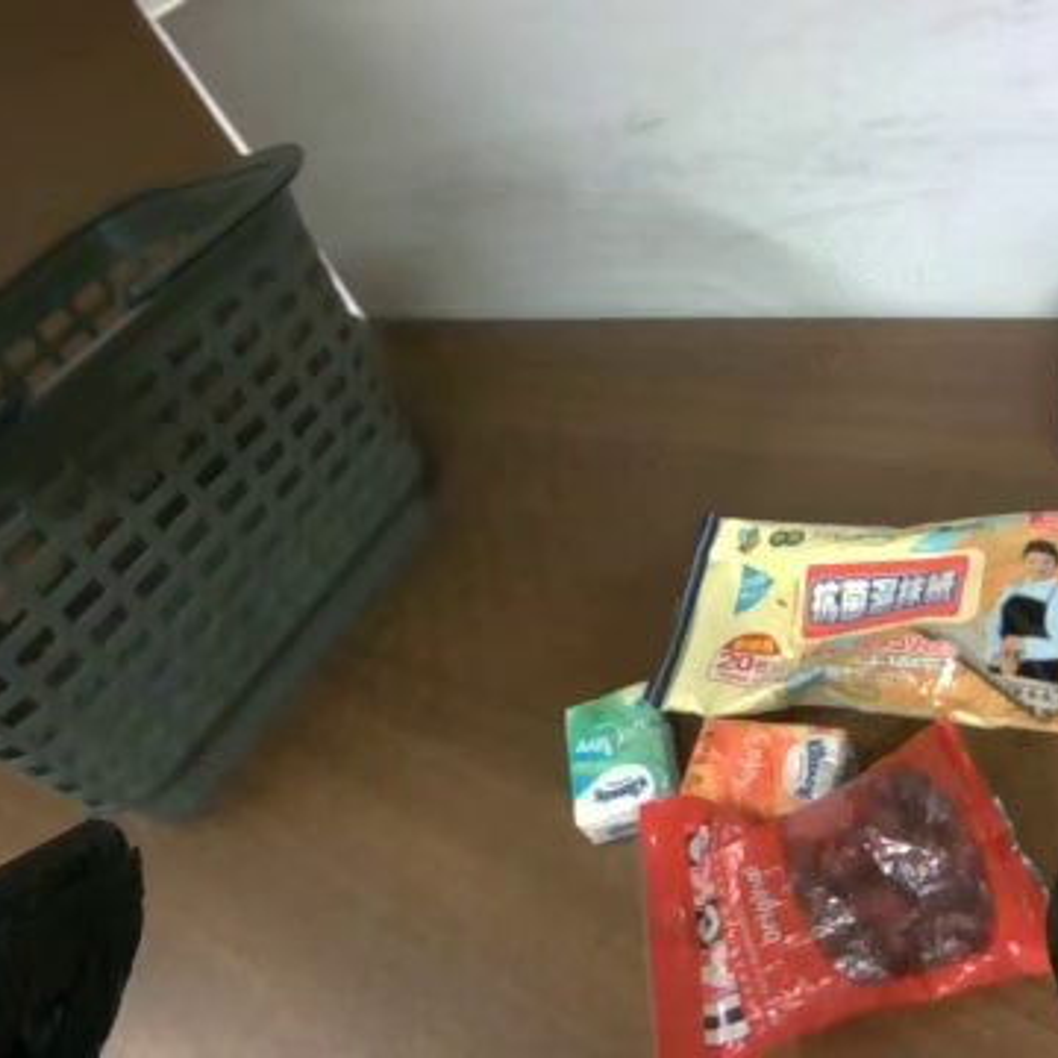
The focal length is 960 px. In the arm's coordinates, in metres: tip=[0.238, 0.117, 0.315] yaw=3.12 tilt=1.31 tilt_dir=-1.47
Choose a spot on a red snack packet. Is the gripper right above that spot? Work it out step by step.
Red snack packet: pixel (844, 909)
Spot straight below the gripper: below the image
Gap right in the image ≈ -0.016 m
Gap up in the image ≈ 0.136 m
Image right, in the arm's axes = (cos(yaw), sin(yaw)) = (cos(3.12), sin(3.12)) = (-1.000, 0.022)
Image up, in the arm's axes = (-sin(yaw), cos(yaw)) = (-0.022, -1.000)
Move = gap right * image right + gap up * image up = -0.016 * (-1.000, 0.022) + 0.136 * (-0.022, -1.000) = (0.013, -0.136) m
New position = tip + move = (0.238, 0.117) + (0.013, -0.136) = (0.251, -0.019) m
Distance to move = sqrt(0.013^2 + (-0.136)^2) = 0.137 m
Lined up (within 0.02 m)? 0.137 >= 0.02, so no
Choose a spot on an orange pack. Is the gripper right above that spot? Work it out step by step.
Orange pack: pixel (765, 765)
Spot straight below the gripper: below the image
Gap right in the image ≈ -0.041 m
Gap up in the image ≈ 0.217 m
Image right, in the arm's axes = (cos(yaw), sin(yaw)) = (cos(3.12), sin(3.12)) = (-1.000, 0.022)
Image up, in the arm's axes = (-sin(yaw), cos(yaw)) = (-0.022, -1.000)
Move = gap right * image right + gap up * image up = -0.041 * (-1.000, 0.022) + 0.217 * (-0.022, -1.000) = (0.036, -0.218) m
New position = tip + move = (0.238, 0.117) + (0.036, -0.218) = (0.274, -0.101) m
Distance to move = sqrt(0.036^2 + (-0.218)^2) = 0.221 m
Lined up (within 0.02 m)? 0.221 >= 0.02, so no
